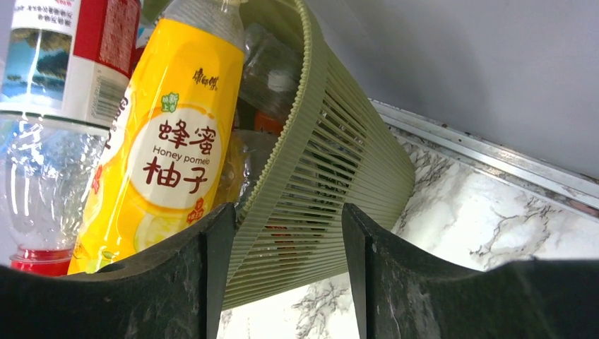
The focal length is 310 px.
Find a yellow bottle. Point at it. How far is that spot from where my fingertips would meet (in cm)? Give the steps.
Where the fingertips would meet: at (287, 209), depth ≈ 14.9 cm
Yellow bottle: at (155, 183), depth ≈ 16.6 cm
Ahead = object depth - fingertip depth = 16.6 - 14.9 = 1.7 cm
Right of the fingertips ≈ -7.3 cm
Down from the fingertips ≈ -1.2 cm
Distance = sqrt(ahead^2 + right^2 + down^2) = sqrt(1.7^2 + (-7.3)^2 + (-1.2)^2) = 7.6 cm
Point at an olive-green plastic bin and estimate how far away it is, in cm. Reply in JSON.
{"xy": [340, 162], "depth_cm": 23.7}
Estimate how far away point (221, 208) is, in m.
0.134
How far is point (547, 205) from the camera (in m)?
0.321
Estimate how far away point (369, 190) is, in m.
0.292
